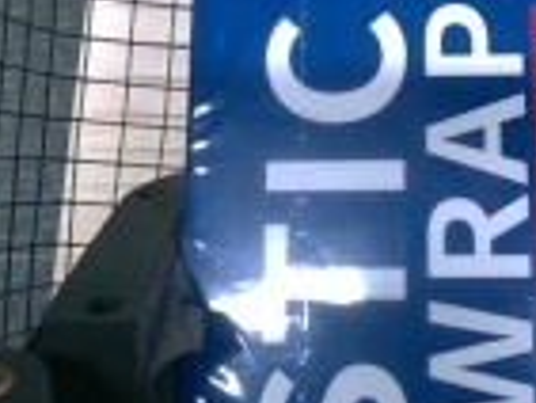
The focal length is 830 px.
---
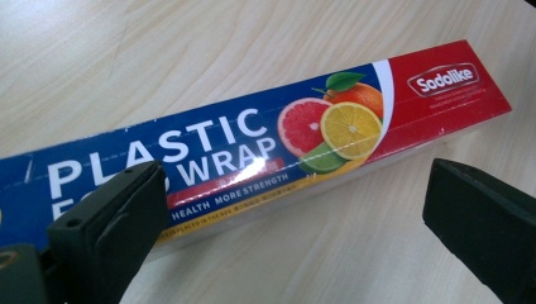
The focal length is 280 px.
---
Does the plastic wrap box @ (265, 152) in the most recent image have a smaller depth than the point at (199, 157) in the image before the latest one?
No.
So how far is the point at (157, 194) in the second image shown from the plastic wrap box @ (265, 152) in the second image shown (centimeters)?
4.9 cm.
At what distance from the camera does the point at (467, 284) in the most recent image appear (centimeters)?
17.4 cm.
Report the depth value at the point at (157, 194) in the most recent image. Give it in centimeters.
8.2 cm.
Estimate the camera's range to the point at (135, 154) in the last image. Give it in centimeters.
10.8 cm.
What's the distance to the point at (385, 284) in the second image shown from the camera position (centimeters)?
16.4 cm.
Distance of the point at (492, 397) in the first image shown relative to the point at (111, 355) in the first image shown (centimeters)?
3.6 cm.
